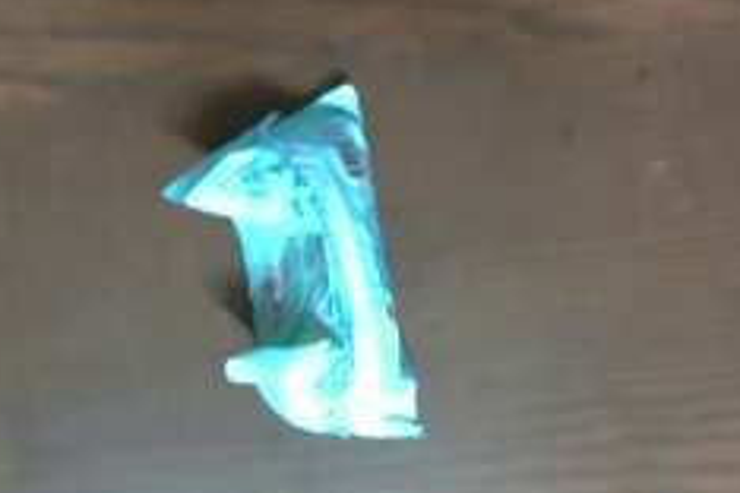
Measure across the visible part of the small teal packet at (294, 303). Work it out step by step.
Physical size: about 11.3 cm
Opposite edges: (258, 125), (320, 432)
Size in pixels = sqrt((320 - 258)^2 + (432 - 125)^2) = 313 px
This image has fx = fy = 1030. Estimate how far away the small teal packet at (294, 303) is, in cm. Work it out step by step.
Distance from the camera = focal length * physical size / size in pixels = 1030 * 11.3 / 313 = 37.2 cm
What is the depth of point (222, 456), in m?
0.38
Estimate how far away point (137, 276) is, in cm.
37.4
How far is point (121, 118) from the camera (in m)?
0.37
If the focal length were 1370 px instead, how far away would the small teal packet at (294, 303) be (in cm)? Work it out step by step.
Distance from the camera = focal length * physical size / size in pixels = 1370 * 11.3 / 313 = 49.5 cm
